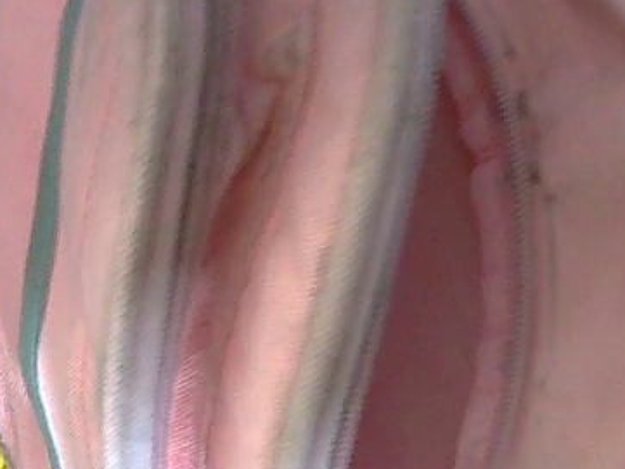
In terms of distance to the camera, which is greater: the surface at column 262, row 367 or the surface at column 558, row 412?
Looks like the surface at column 558, row 412.

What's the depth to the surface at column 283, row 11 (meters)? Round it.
Estimated at 0.12m.

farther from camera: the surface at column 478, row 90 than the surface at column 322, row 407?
yes

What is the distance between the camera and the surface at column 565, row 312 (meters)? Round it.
0.14m or so.

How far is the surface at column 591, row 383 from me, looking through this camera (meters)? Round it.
Close to 0.14m.

